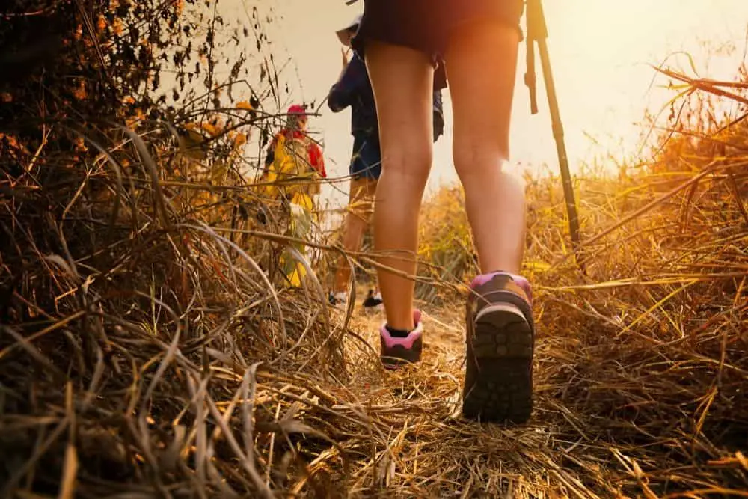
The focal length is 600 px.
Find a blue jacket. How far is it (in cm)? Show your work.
Position in the image: (363, 101)
Edges: (332, 87), (443, 126)
Size in pixels = √((443 - 332)² + (126 - 87)²) = 118 px
True size ≈ 64.5 cm
Depth = focal length · true size / size in pixels = 600 · 64.5 / 118 = 328.0 cm
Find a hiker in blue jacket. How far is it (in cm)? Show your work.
Position in the image: (361, 155)
Edges: (343, 305), (359, 16)
Size in pixels = √((359 - 343)² + (305 - 16)²) = 289 px
True size ≈ 161.4 cm
Depth = focal length · true size / size in pixels = 600 · 161.4 / 289 = 335.1 cm
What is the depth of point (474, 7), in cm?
170.6
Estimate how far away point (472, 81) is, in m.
1.723
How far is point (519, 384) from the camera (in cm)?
143.8
